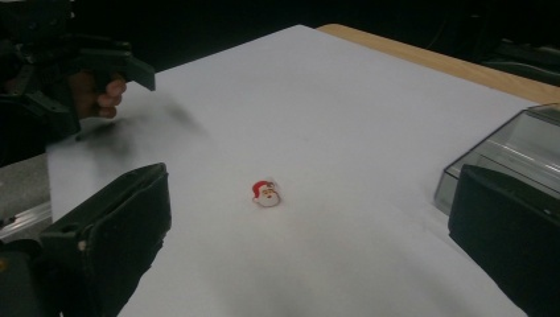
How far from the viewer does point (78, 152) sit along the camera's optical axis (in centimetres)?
34.7

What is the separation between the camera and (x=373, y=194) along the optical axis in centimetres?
25.9

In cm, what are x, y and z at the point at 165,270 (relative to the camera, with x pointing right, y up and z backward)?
(-8.9, -8.8, -22.4)

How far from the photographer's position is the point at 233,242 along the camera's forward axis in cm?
23.7

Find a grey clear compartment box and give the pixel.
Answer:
[507, 155]

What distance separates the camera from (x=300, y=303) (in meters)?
0.196

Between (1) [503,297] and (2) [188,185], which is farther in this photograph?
(2) [188,185]

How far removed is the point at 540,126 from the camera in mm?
253

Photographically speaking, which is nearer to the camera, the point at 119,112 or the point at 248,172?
the point at 248,172

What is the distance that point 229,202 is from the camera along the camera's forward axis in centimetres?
26.8

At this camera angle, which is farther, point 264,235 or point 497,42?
point 497,42

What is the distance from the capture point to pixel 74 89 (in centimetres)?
32.5

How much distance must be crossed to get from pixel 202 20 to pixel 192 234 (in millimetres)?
704

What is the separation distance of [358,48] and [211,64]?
0.851 ft

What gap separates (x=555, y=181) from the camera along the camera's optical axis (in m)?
0.245

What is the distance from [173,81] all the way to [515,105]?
1.563 ft

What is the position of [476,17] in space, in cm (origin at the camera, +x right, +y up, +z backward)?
(91.4, 65.3, -132.4)

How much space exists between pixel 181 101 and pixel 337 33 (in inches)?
14.94
